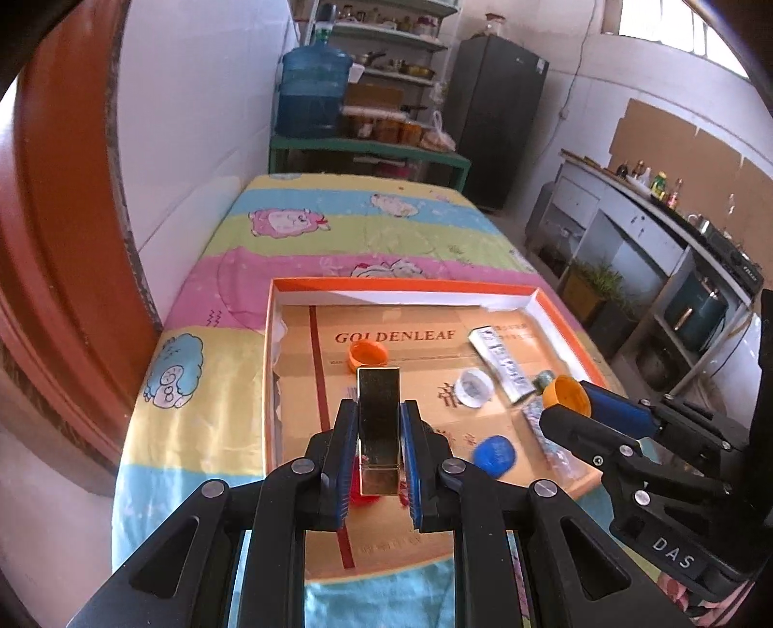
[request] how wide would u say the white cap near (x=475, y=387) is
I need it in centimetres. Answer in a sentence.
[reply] To grasp the white cap near (x=475, y=387), the gripper must open about 3.1 cm.
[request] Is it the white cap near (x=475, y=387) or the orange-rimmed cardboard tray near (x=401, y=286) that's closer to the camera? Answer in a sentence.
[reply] From the camera's viewpoint, the closer of the white cap near (x=475, y=387) and the orange-rimmed cardboard tray near (x=401, y=286) is the white cap.
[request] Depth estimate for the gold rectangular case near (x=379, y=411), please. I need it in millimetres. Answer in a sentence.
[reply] The camera sees the gold rectangular case near (x=379, y=411) at a depth of 119 mm.
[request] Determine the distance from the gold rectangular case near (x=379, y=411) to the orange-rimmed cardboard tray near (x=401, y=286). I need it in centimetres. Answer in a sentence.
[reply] The distance separating the gold rectangular case near (x=379, y=411) and the orange-rimmed cardboard tray near (x=401, y=286) is roughly 18.2 cm.
